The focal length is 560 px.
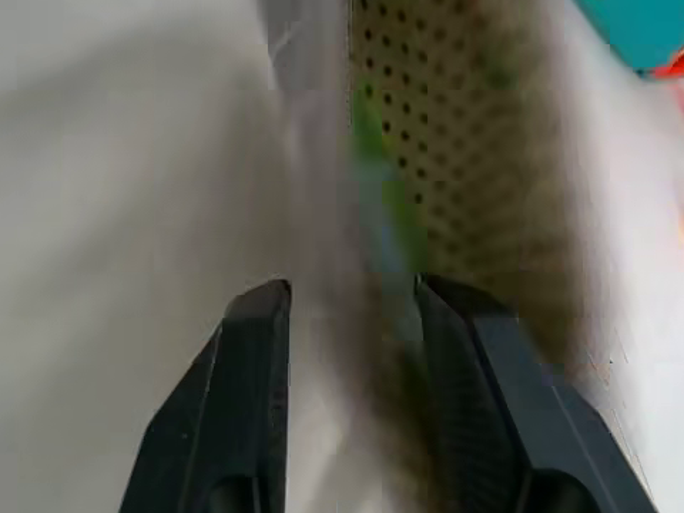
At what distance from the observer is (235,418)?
0.064 meters

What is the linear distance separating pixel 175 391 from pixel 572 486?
4.6 cm

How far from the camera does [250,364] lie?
70 mm

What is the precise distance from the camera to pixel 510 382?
6.6 cm

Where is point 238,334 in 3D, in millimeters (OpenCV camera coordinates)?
(-14, 10, 74)

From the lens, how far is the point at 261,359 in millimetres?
70

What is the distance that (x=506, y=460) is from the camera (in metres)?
0.061

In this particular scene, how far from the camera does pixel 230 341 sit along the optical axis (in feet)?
0.240

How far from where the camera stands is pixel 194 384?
68 millimetres

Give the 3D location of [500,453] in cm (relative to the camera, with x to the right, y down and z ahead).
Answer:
(1.7, 2.2, 6.2)

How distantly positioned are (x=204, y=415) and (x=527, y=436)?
3.6cm

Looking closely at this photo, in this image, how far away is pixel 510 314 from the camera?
0.077 m

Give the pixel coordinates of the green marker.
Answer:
[372, 157]
